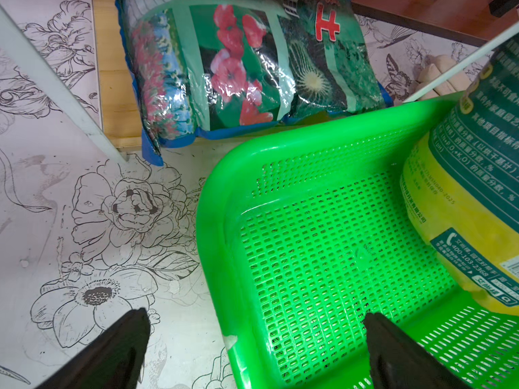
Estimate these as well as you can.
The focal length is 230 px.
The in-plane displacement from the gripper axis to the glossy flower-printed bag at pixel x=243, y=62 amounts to 1.0 centimeters to the left and 9.3 centimeters up.
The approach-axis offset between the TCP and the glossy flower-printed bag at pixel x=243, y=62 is 13.3 centimeters.
